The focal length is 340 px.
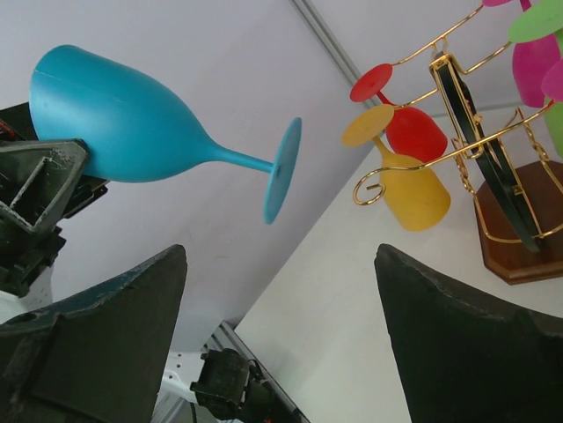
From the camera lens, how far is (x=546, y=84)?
0.282 m

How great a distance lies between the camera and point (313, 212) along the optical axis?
970mm

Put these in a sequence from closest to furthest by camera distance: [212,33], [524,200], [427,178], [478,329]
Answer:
[478,329] < [427,178] < [524,200] < [212,33]

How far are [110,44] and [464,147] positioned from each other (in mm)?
700

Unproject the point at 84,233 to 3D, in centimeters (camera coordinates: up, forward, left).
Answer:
(-4.5, 71.1, 41.6)

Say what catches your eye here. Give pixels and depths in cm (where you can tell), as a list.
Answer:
- glass (133, 123)
- rack (457, 98): 33.5 cm

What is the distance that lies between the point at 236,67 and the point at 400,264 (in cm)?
80.0

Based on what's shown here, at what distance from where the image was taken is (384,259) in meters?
0.136

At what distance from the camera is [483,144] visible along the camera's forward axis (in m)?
0.320

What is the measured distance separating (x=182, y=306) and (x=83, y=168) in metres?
0.668

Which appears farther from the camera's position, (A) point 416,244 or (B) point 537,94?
(A) point 416,244

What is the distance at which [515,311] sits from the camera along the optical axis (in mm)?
79

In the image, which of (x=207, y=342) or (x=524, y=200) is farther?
(x=207, y=342)

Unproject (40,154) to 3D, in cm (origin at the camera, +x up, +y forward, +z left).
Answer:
(3.7, 22.3, 16.0)

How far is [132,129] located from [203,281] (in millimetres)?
681

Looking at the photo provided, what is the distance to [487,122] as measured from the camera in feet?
2.317

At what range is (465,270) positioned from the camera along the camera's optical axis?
0.518 m

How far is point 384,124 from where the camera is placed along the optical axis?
40.6cm
